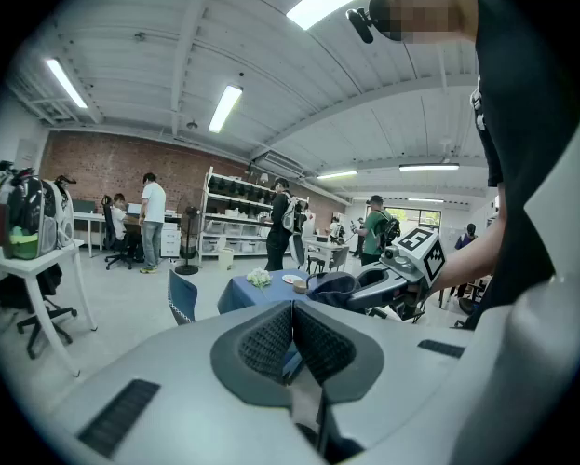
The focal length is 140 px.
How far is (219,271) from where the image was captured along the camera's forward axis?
8.169 ft

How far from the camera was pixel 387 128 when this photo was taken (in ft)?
6.044

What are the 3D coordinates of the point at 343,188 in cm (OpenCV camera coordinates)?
(215.8, -178.8, 539.4)

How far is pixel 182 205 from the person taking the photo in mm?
2841

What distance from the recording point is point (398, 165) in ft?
8.626

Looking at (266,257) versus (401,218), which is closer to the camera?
(266,257)

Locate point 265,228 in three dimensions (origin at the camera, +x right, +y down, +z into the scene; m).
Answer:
(-0.672, -0.104, 3.870)

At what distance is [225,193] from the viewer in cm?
306.7

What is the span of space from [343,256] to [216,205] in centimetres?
315.5

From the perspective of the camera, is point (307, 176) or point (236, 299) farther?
point (307, 176)

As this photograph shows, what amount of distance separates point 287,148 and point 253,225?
7.124 ft

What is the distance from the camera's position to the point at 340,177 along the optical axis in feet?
15.035

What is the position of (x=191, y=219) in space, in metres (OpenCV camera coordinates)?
(-1.700, -0.223, 2.145)

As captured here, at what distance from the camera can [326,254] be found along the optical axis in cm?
261.3

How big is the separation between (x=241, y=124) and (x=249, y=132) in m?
0.311

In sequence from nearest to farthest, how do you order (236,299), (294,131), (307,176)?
(236,299)
(294,131)
(307,176)

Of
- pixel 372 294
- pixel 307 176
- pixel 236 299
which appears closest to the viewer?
pixel 372 294

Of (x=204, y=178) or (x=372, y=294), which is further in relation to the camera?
(x=204, y=178)

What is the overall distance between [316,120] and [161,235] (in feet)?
11.844

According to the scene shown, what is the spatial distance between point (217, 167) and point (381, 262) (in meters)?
4.095

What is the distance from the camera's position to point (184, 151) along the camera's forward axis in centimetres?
268.7

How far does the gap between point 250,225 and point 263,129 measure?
2.283 metres

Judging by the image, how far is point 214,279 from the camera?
7.130ft
